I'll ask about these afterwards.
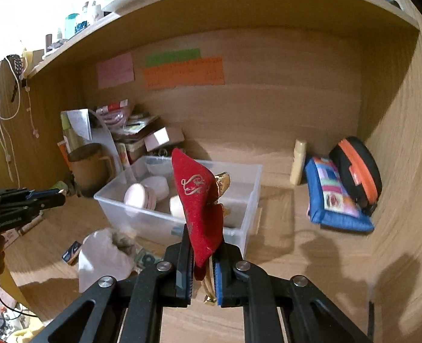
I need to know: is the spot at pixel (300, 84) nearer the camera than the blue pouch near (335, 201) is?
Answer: No
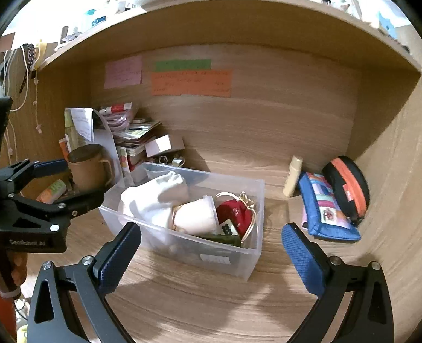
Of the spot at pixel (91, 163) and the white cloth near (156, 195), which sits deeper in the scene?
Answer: The spot at pixel (91, 163)
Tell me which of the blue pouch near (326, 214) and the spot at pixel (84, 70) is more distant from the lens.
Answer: The spot at pixel (84, 70)
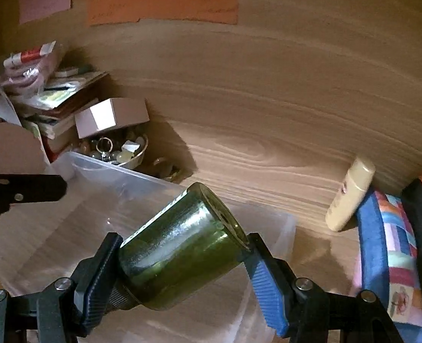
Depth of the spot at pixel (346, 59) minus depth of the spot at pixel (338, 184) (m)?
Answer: -0.084m
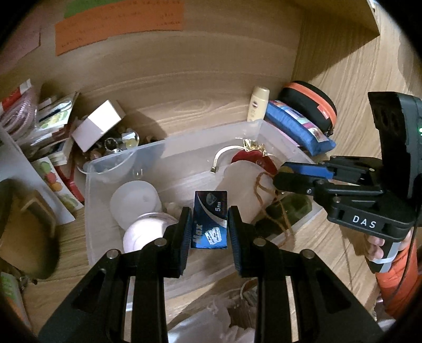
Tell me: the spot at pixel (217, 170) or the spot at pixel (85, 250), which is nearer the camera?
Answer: The spot at pixel (85, 250)
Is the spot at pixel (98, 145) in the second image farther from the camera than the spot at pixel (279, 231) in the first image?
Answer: Yes
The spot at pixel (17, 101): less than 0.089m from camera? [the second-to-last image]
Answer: No
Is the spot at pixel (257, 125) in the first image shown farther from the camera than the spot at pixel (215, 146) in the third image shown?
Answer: Yes
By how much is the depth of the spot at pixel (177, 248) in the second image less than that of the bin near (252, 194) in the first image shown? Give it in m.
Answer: 0.038m
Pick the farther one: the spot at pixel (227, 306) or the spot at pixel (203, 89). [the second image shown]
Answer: The spot at pixel (203, 89)
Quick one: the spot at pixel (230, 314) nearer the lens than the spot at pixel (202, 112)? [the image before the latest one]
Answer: Yes
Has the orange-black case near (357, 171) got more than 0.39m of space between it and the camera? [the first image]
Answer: No
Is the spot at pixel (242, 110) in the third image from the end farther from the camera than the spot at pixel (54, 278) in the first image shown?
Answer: Yes
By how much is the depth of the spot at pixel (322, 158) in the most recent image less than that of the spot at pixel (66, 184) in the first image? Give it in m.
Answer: 0.116m
